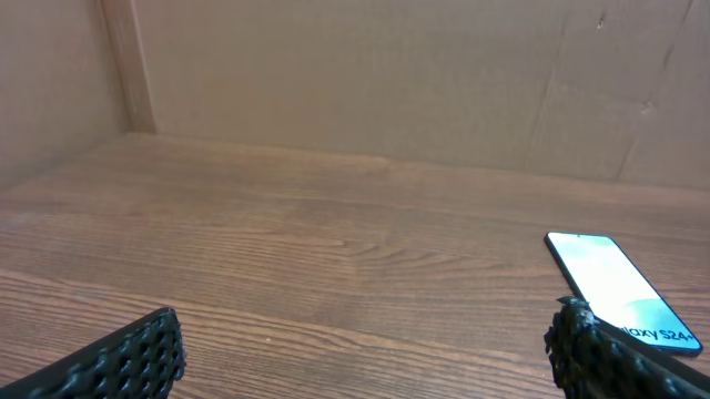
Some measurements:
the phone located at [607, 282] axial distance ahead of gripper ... 21 centimeters
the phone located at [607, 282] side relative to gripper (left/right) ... right
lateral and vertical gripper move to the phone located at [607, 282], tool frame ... right by 24 centimeters; down by 15 centimeters
